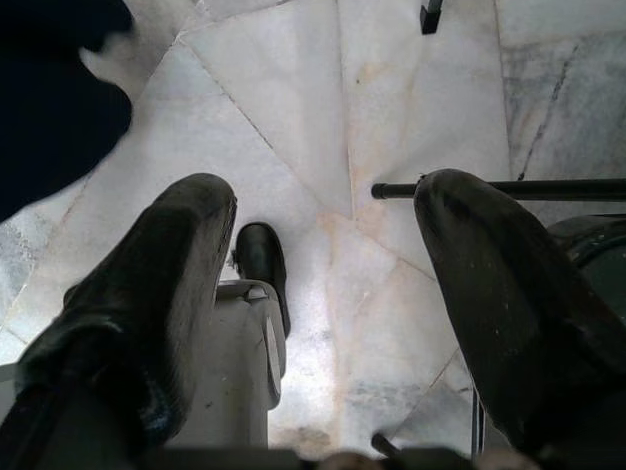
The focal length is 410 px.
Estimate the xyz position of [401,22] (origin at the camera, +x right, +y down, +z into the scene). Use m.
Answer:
(0.137, -0.329, 0.614)

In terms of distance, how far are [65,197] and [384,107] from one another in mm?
511

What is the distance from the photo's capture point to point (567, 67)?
0.634 meters

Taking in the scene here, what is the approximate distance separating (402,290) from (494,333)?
1.968ft

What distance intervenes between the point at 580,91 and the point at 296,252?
528 mm

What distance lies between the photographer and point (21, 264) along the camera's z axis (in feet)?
2.042

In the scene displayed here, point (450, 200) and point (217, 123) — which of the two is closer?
point (450, 200)

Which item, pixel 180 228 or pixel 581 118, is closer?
pixel 180 228

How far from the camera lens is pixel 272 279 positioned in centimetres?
62.0

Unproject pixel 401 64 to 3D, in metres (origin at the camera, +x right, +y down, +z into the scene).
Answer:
(0.138, -0.266, 0.621)

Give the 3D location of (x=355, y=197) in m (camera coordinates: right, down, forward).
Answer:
(0.068, -0.060, 0.637)

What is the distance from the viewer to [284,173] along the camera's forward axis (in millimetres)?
628

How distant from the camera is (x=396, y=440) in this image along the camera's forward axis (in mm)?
703

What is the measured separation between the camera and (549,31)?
0.626m

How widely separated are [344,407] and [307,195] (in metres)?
0.355

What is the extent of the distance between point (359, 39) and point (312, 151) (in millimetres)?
186

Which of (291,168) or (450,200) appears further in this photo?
(291,168)

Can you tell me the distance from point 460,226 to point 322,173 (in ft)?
1.840

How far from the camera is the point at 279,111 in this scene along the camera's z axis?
24.36 inches

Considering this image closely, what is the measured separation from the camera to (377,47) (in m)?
0.616

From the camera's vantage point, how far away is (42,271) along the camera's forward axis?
625 millimetres
